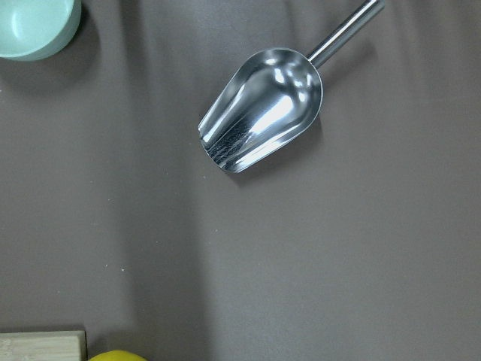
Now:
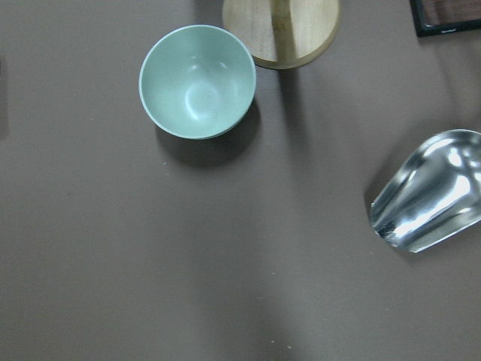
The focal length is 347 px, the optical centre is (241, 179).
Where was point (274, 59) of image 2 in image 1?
out of view
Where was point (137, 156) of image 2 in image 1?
out of view
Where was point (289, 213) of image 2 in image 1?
[130, 139]
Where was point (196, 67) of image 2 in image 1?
out of view
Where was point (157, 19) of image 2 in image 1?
out of view
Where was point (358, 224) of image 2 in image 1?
[198, 147]
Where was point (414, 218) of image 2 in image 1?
[242, 135]
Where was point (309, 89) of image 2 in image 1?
[149, 8]
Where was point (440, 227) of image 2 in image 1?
[266, 143]
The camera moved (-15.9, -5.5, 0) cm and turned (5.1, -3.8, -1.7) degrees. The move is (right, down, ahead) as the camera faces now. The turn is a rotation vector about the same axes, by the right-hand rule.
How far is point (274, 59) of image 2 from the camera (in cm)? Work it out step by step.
Same point in image 1: out of view, so can't triangulate
Depth ≈ 43.9 cm
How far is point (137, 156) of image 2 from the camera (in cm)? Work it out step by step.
Same point in image 1: out of view, so can't triangulate
Depth ≈ 44.7 cm
